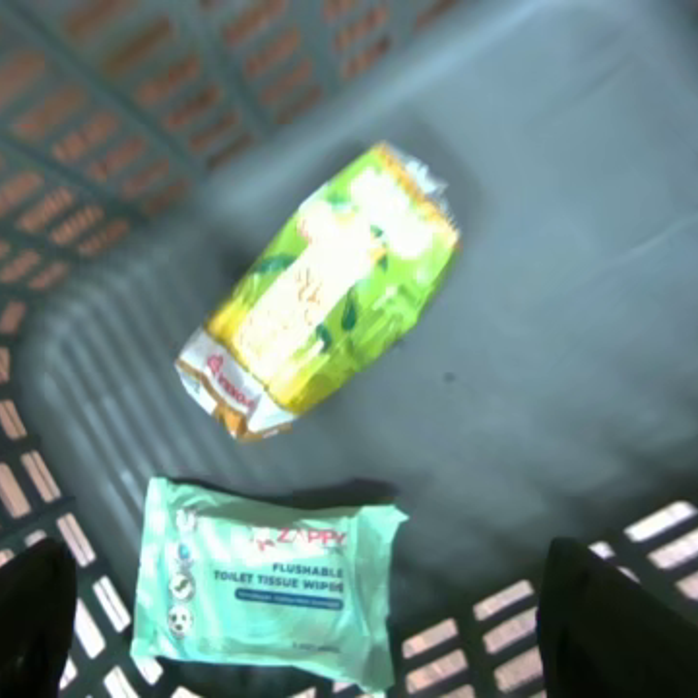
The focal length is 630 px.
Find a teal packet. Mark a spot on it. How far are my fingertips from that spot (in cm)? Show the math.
Where the fingertips would meet: pixel (289, 573), depth: about 9.5 cm
Teal packet: pixel (260, 572), depth: about 28.3 cm
Ahead = object depth - fingertip depth = 28.3 - 9.5 = 18.8 cm
Right of the fingertips: about -1.5 cm
Down from the fingertips: about 6.6 cm
Straight-line distance = sqrt(ahead^2 + right^2 + down^2) = sqrt(18.8^2 + (-1.5)^2 + 6.6^2) = 20.0 cm
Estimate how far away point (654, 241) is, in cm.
27.9
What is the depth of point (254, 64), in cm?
23.9
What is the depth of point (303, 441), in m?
0.31
